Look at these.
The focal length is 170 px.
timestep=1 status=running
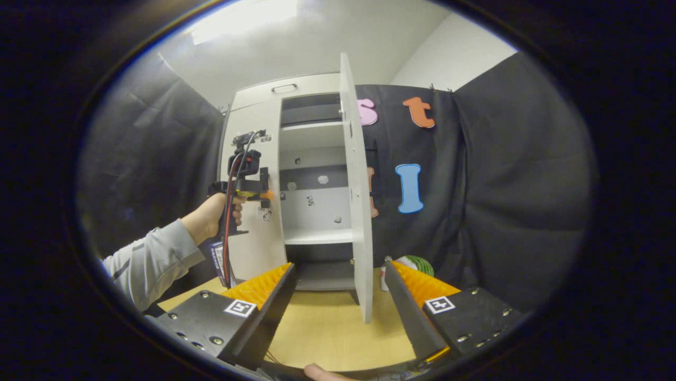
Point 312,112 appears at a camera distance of 75 cm.
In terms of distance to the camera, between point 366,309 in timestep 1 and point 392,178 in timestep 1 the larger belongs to point 392,178 in timestep 1.
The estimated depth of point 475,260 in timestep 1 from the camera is 81 cm.
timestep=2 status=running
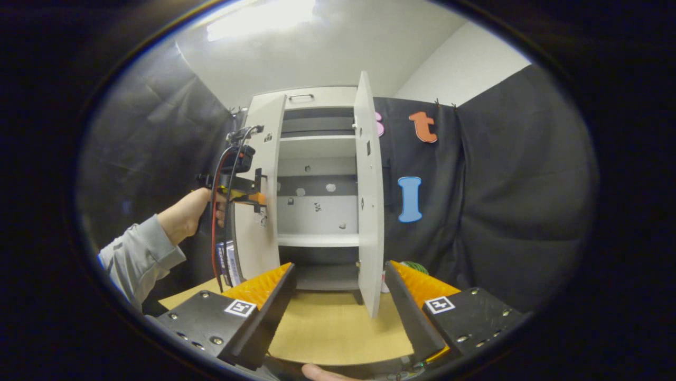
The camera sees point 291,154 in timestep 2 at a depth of 89 cm.
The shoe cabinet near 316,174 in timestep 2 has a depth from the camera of 96 cm.
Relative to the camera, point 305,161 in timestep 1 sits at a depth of 90 cm.
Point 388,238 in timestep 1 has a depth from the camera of 98 cm.
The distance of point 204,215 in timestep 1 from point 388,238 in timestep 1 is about 95 cm.
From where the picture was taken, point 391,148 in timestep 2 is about 103 cm away.
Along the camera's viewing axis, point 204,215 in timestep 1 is 29 cm out.
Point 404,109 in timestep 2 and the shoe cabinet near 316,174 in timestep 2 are 86 cm apart.
